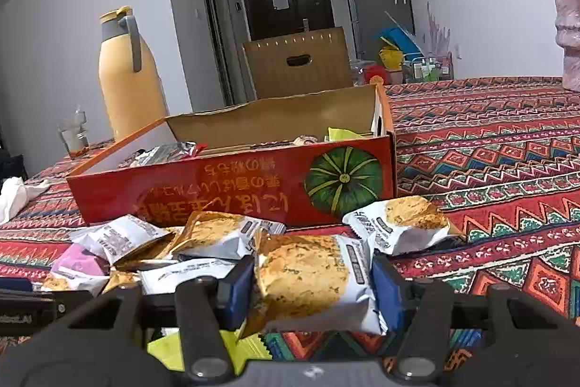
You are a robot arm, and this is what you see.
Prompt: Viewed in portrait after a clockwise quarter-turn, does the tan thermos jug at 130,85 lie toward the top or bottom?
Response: Top.

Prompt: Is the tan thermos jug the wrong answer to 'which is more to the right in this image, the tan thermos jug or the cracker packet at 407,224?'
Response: Yes.

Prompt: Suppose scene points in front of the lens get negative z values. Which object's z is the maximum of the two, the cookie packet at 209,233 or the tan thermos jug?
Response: The cookie packet.

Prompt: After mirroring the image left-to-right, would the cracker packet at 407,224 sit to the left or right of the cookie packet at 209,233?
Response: Left.

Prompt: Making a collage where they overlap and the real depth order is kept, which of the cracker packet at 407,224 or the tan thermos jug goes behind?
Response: The tan thermos jug.

